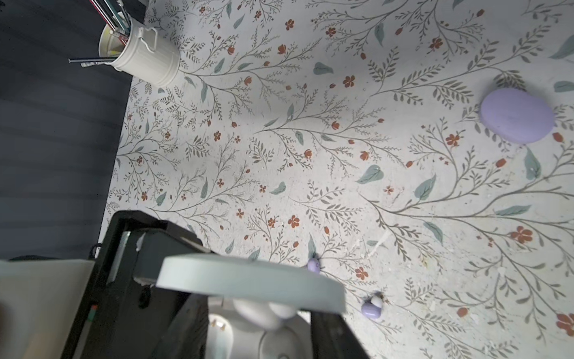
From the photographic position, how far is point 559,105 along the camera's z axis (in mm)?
295

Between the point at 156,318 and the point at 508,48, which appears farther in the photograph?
the point at 508,48

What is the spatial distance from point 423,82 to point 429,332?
0.872 feet

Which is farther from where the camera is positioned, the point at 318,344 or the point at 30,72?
the point at 30,72

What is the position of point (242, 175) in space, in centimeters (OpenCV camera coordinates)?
(-7.5, -0.9, 44.5)

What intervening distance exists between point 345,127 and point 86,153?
0.575m

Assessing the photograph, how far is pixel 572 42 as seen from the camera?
0.293 meters

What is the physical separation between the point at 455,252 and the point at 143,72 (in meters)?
0.552

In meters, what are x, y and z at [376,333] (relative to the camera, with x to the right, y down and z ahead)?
(0.103, 0.166, 0.349)

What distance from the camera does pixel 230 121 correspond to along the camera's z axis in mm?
464

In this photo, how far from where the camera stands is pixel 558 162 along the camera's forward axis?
0.293m

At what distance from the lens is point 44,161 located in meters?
0.514

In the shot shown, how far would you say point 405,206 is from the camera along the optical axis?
1.130 feet

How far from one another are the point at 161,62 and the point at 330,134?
0.356 meters

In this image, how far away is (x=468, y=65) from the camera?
327mm

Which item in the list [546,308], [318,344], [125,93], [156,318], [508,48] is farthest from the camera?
[125,93]

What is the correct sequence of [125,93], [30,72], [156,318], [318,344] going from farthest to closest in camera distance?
[125,93], [30,72], [156,318], [318,344]

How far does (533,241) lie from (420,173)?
0.371ft

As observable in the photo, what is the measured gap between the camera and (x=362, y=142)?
0.370 m

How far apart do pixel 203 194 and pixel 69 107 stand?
363mm

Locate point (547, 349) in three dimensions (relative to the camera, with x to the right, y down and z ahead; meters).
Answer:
(0.237, 0.143, 0.289)

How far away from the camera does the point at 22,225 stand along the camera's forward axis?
1.653 feet
